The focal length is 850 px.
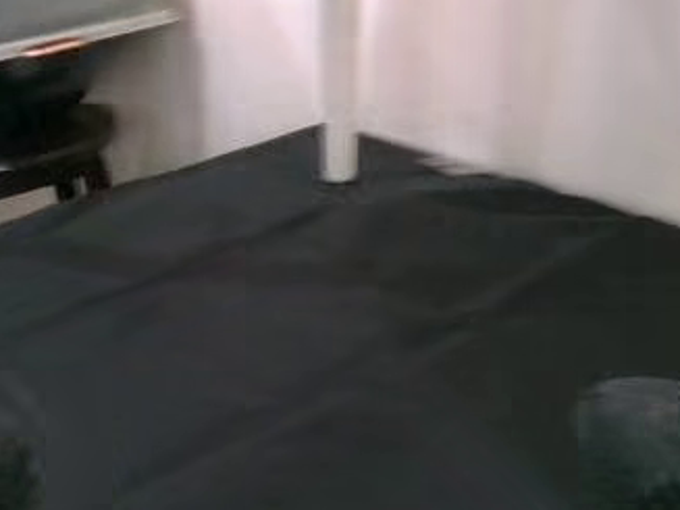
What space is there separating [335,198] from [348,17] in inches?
6.37

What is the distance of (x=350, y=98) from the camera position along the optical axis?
808 mm

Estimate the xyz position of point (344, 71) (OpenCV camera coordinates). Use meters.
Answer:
(0.001, -0.167, 0.798)

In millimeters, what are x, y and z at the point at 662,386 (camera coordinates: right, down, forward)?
(36, 15, 97)

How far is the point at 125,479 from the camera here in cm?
41.7

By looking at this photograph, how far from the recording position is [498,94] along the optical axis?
2.704 ft

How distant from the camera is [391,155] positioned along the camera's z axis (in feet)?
2.895

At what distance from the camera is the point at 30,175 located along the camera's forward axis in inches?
37.07

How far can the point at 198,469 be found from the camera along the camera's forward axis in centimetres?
42.7

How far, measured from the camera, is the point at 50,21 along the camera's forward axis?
87.8cm

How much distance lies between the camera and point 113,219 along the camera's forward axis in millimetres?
769

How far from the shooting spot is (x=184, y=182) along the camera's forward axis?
0.831 m

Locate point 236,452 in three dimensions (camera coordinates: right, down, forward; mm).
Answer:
(-56, 105, 439)
